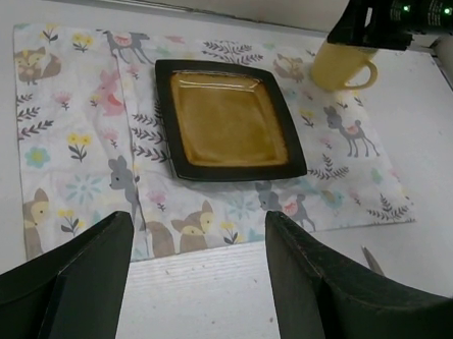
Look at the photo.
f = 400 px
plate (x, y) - (x=230, y=119)
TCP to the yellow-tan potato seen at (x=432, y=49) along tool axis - not in frame
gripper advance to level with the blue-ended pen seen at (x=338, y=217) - no blue-ended pen visible
